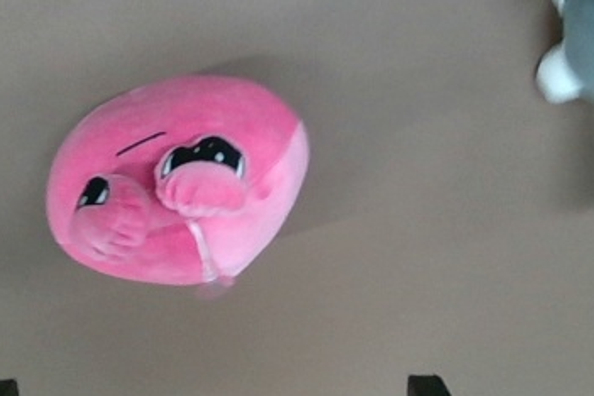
Operator: What is the up/down distance the TCP must travel in the tool frame to align with the pink toy at (176, 180)? I need it in inches.
Robot: up: 0.8
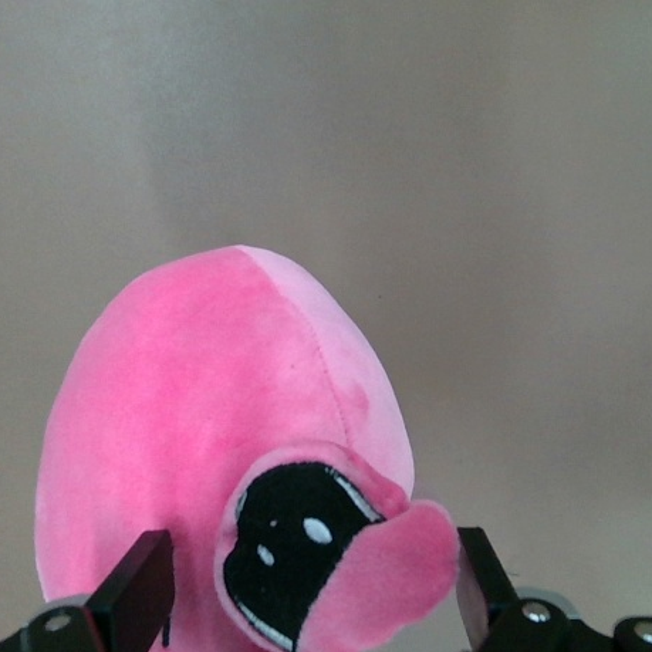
Operator: What is the up/down distance the TCP must travel in the tool frame to align with the pink toy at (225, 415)? I need it in inches.
Robot: up: 1.7
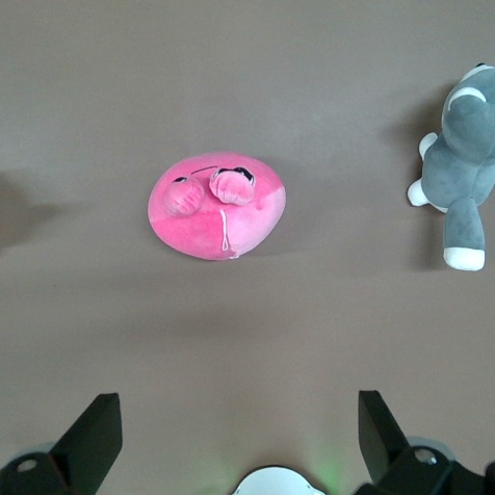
Operator: What is the up/down distance the TCP must travel in the tool frame to align with the pink toy at (216, 203)? I need it in inches.
Robot: up: 3.1
